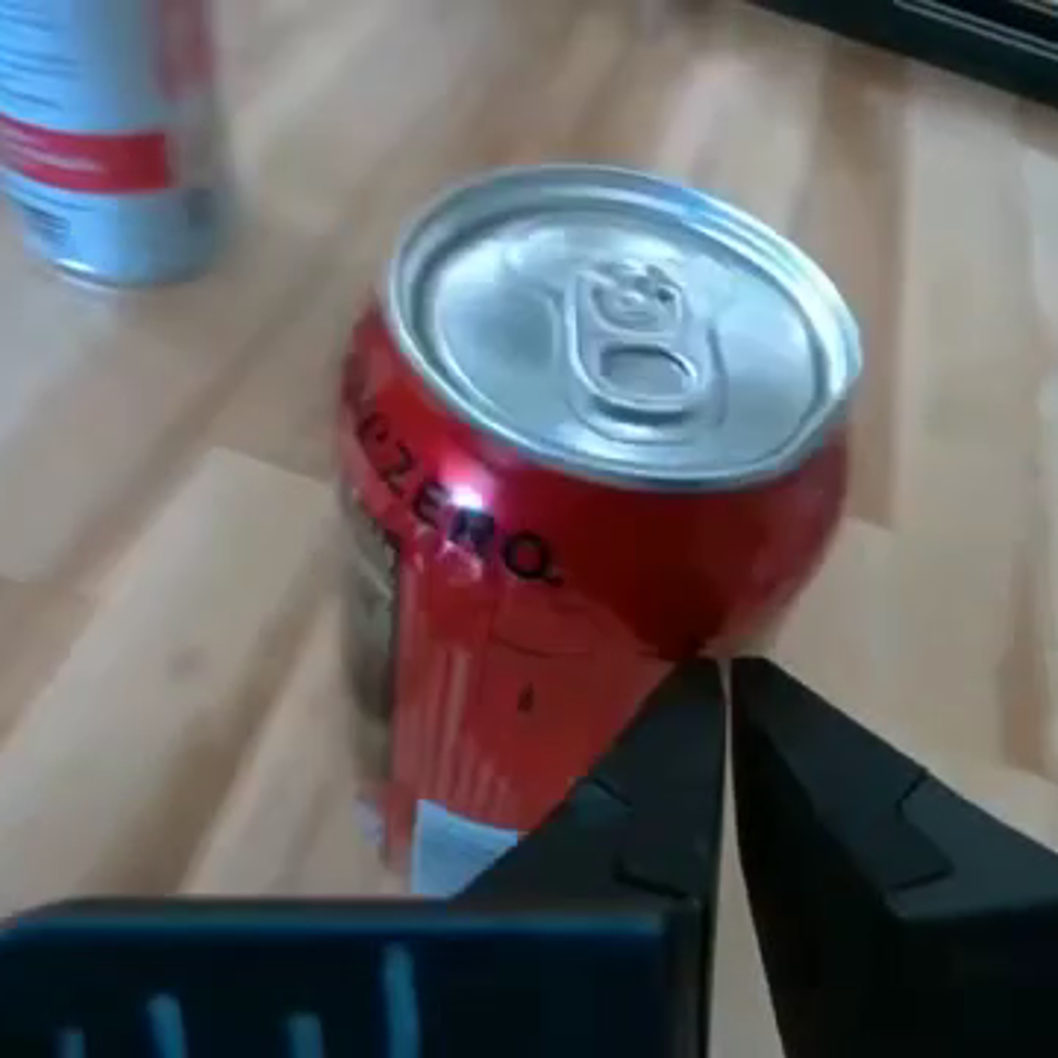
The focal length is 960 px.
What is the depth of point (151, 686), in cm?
19.5
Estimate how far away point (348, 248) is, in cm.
28.8
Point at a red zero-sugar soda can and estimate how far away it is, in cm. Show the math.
Position in the image: (606, 357)
Endpoints: (354, 531), (830, 531)
Size in pixels = 830 − 354 = 476 px
True size ≈ 5.4 cm
Distance from the camera = focal length × true size ÷ size in pixels = 960 × 5.4 ÷ 476 = 10.9 cm
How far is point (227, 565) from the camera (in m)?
0.22
